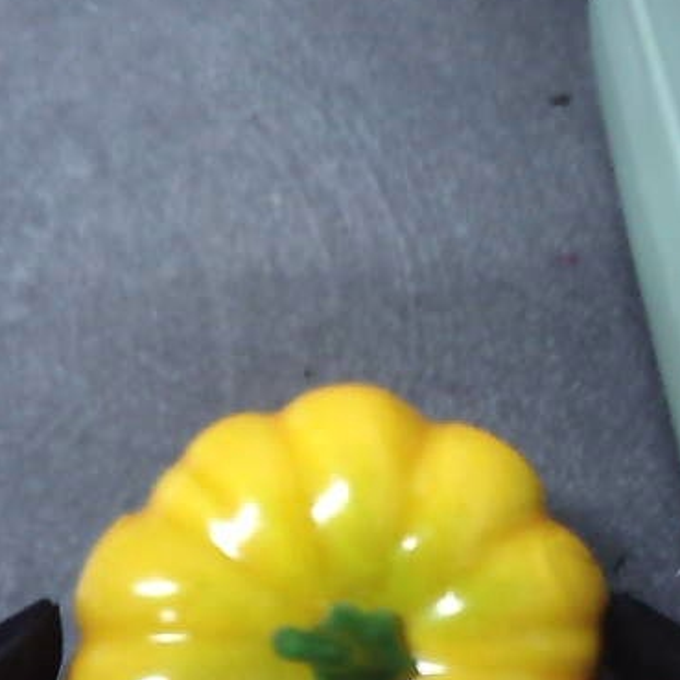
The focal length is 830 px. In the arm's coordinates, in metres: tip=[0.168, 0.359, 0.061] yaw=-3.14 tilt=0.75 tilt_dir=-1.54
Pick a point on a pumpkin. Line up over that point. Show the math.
Pumpkin: at (338, 633)
Spot straight below the gripper: (340, 626)
Error right in the image ≈ 0.000 m
Error up in the image ≈ -0.004 m
Image right, in the arm's axes = (cos(yaw), sin(yaw)) = (cos(-3.14), sin(-3.14)) = (-1.000, -0.002)
Image up, in the arm's axes = (-sin(yaw), cos(yaw)) = (0.002, -1.000)
Move = error right × image right + error up × image up = 0.000 × (-1.000, -0.002) + (-0.004) × (0.002, -1.000) = (0.000, 0.004) m
Goal = tip + move = (0.168, 0.359) + (0.000, 0.004) = (0.168, 0.363) m
Distance to move = √(0.000² + 0.004²) = 0.004 m
Lined up before the move (within 0.02 m)? 0.004 < 0.02, so yes
